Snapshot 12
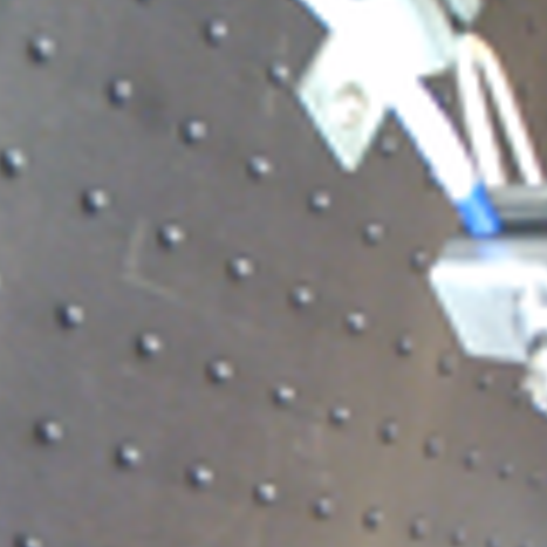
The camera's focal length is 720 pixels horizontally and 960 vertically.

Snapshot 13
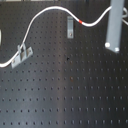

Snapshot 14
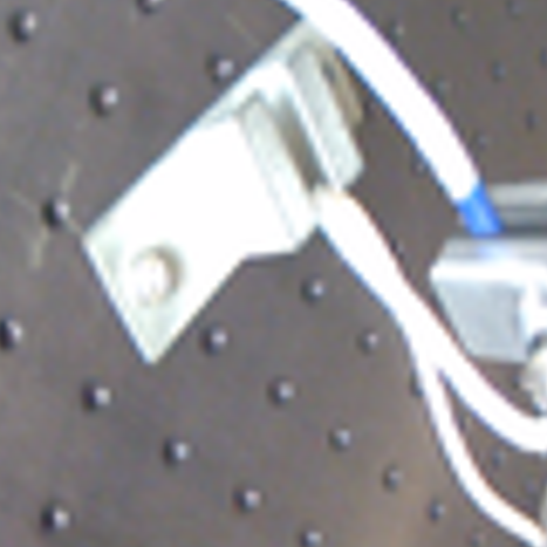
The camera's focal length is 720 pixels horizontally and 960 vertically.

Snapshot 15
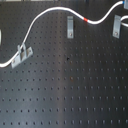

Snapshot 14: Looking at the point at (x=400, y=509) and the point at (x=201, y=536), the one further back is the point at (x=400, y=509).
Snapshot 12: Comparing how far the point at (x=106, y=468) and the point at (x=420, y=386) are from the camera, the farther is the point at (x=420, y=386).
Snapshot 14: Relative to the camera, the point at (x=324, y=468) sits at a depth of 209 mm.
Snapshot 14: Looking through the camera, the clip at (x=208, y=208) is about 185 mm away.
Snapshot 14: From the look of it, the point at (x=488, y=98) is 257 mm from the camera.
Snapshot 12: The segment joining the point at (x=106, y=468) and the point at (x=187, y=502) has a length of 28 mm.
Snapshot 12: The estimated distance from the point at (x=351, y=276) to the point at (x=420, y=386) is 46 mm.
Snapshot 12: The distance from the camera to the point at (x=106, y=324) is 196 mm.
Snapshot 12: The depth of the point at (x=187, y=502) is 211 mm.
